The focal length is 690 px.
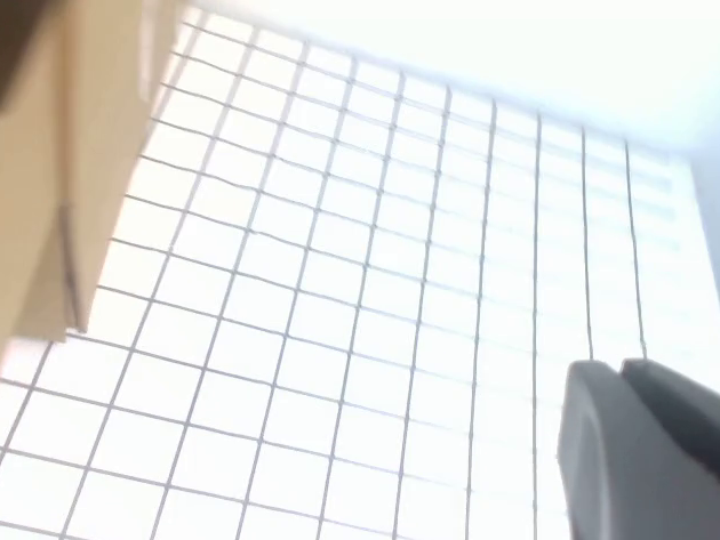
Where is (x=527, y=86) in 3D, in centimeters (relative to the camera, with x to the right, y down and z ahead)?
(15.6, -17.2, 65.4)

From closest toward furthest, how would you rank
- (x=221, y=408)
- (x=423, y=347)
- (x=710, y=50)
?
1. (x=221, y=408)
2. (x=423, y=347)
3. (x=710, y=50)

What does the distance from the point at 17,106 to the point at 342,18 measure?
0.436 meters

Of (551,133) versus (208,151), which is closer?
(208,151)

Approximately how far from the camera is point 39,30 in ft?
0.781

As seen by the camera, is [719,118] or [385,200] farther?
[719,118]

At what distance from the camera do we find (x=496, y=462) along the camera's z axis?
47.4cm

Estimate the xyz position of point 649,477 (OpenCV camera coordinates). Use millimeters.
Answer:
(31, 23, 75)

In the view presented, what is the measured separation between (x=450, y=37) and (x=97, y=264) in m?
0.364

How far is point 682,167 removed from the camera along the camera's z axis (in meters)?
0.694

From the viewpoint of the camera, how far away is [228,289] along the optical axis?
493 millimetres

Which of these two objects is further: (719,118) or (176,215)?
(719,118)

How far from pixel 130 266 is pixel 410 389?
21.5 cm

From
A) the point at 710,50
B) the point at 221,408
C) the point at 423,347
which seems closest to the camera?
the point at 221,408

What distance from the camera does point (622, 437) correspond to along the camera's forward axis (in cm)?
8.5

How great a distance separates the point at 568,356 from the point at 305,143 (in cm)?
27.5

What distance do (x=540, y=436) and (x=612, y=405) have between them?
42.2 centimetres

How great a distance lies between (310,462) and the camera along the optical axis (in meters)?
0.442

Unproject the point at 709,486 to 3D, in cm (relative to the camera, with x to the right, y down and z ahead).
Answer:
(3.7, 2.3, 7.3)

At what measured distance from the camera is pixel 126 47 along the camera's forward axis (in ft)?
1.227

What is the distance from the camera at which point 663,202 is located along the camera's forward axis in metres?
0.659

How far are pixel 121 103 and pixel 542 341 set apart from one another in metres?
0.346

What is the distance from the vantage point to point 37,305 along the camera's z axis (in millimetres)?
399
